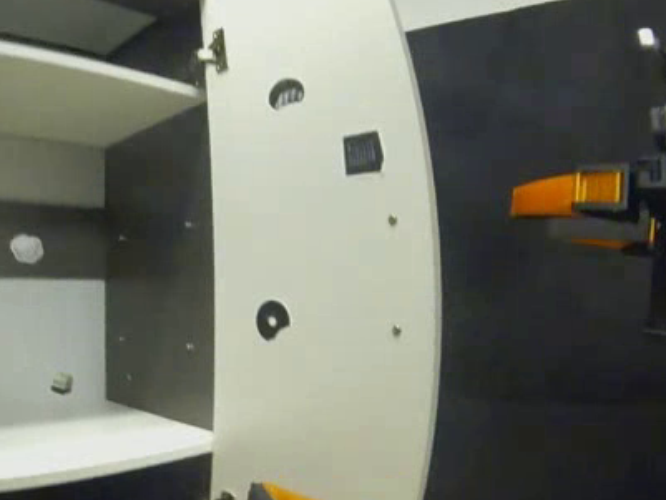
Depth reading at the spot at (185, 477)? Measure in inches. 22.3 in
So how much further back is the spot at (45, 248) than the spot at (90, 92), then? Measure in inches. 4.1 in
From the spot at (12, 128), how far is the spot at (45, 248)? Measure in inches. 7.7 in
Could you estimate how far the spot at (12, 128) is from the camera? Measure in inches. 23.3 in
Camera-to-spot at (97, 108) range? Measure in inches. 23.0 in
How far away from the viewer does the spot at (186, 452) sit? Measure in inches. 19.4 in
